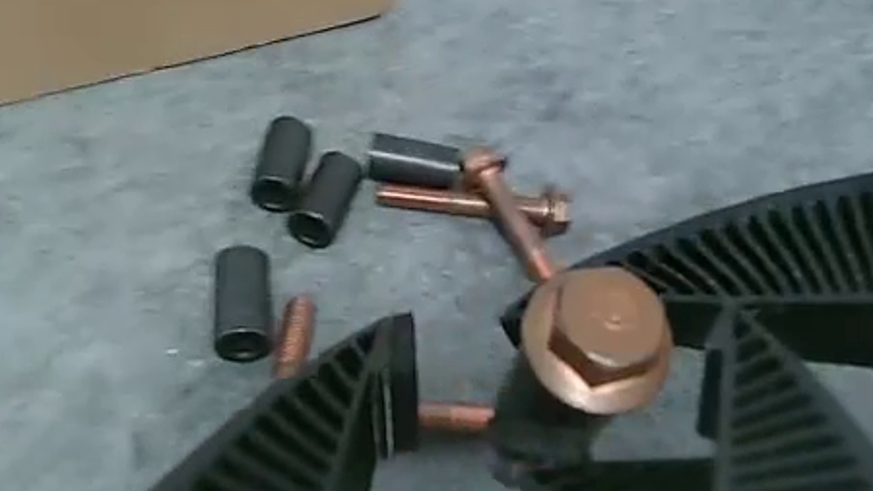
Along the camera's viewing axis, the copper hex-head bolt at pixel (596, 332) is 5 in out.
